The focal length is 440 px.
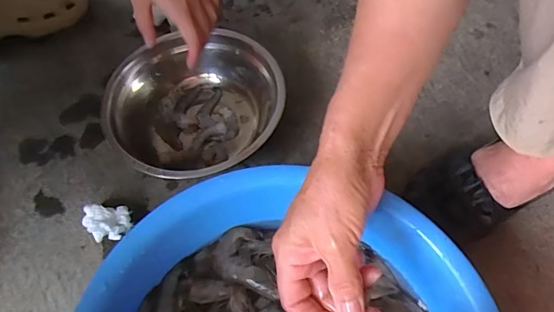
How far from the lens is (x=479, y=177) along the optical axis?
17.86 inches

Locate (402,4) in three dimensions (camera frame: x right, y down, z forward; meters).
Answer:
(0.086, -0.103, 0.298)

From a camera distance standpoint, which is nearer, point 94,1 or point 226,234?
point 226,234

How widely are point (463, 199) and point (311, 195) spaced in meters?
0.237

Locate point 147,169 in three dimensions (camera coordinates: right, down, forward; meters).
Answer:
(-0.139, 0.014, 0.467)

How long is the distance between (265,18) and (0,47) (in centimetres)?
40.1

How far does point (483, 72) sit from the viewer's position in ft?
1.919

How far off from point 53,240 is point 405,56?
43.7 cm

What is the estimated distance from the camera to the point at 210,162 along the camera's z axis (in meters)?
0.539

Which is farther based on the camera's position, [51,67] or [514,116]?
[51,67]

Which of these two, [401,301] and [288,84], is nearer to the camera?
[401,301]

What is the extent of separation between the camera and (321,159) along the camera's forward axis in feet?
0.976

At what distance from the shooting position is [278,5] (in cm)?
66.8

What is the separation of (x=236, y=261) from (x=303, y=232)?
148mm

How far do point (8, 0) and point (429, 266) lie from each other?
0.639 m

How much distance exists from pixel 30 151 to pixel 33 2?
0.734 feet

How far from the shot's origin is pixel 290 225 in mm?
298

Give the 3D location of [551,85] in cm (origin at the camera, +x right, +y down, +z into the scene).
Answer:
(16.9, -4.4, 26.9)

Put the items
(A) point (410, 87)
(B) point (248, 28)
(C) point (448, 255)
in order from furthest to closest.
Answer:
1. (B) point (248, 28)
2. (C) point (448, 255)
3. (A) point (410, 87)

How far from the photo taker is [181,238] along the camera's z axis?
0.401 meters

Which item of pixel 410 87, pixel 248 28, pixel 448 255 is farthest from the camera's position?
pixel 248 28

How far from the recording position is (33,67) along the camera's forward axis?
642 millimetres

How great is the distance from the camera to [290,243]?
296mm
